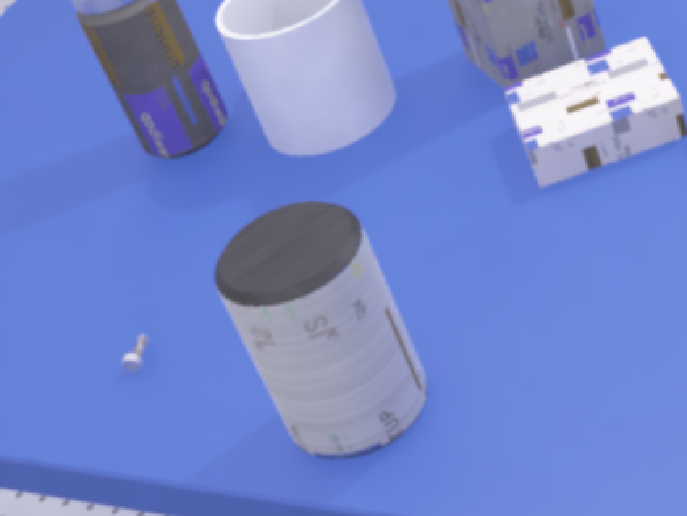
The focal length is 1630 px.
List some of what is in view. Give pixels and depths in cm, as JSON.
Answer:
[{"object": "mug", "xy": [311, 62], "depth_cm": 98.6}, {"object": "box", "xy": [595, 112], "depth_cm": 90.8}, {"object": "can", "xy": [322, 329], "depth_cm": 74.4}]

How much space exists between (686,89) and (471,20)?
142 mm

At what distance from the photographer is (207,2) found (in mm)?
1249

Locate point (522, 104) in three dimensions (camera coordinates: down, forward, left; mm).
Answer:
(-89, 939, -104)

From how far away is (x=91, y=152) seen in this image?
1127 millimetres

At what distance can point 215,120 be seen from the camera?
1.07 metres

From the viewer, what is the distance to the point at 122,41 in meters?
1.02

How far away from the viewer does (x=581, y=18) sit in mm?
990

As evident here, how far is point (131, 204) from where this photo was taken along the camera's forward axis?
105.5 centimetres

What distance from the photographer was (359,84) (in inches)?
39.72

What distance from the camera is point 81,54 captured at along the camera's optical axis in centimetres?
125.3

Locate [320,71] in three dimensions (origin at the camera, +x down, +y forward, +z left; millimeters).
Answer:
(-113, 992, 14)
